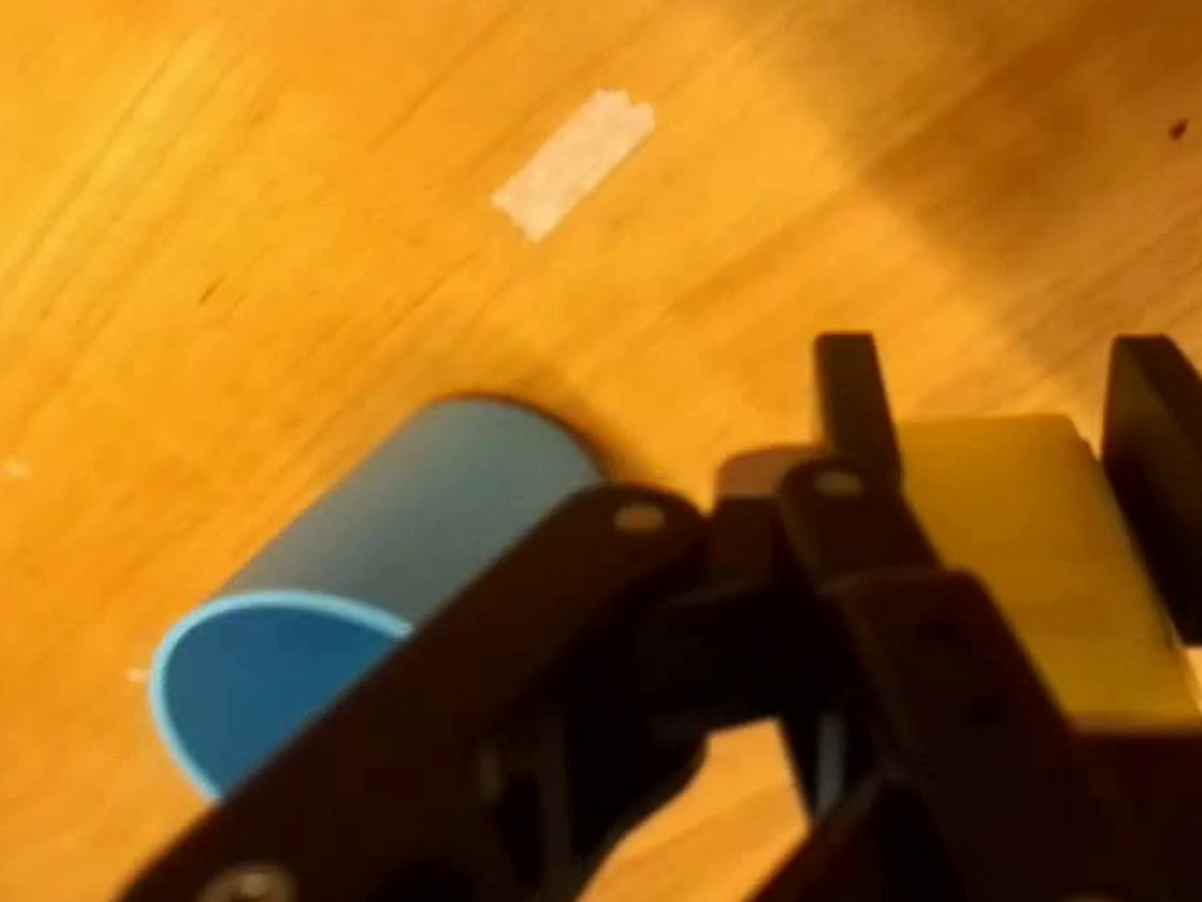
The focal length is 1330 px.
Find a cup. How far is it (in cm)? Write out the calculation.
Location: (485, 461)
Endpoints: (163, 736), (545, 416)
Size in the image = √((545 − 163)² + (736 − 416)²) = 498 px
Physical size ≈ 10.0 cm
Distance = focal length × physical size ÷ size in the image = 1330 × 10.0 ÷ 498 = 26.7 cm
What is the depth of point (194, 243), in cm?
30.4
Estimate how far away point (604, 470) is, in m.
0.311
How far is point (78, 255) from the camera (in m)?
0.312
